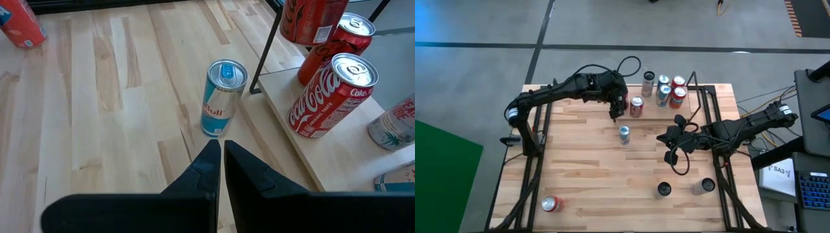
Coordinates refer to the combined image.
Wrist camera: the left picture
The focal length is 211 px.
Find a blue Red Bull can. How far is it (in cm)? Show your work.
Location: (220, 97)
Endpoints: (203, 94), (237, 102)
Size in pixels = √((237 - 203)² + (102 - 94)²) = 35 px
Physical size ≈ 4.7 cm
Depth = focal length × physical size / size in pixels = 211 × 4.7 / 35 = 28.3 cm
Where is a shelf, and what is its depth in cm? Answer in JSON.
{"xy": [337, 155], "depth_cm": 31.8}
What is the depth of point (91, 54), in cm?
44.9
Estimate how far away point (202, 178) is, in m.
0.066
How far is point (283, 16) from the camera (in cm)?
25.4
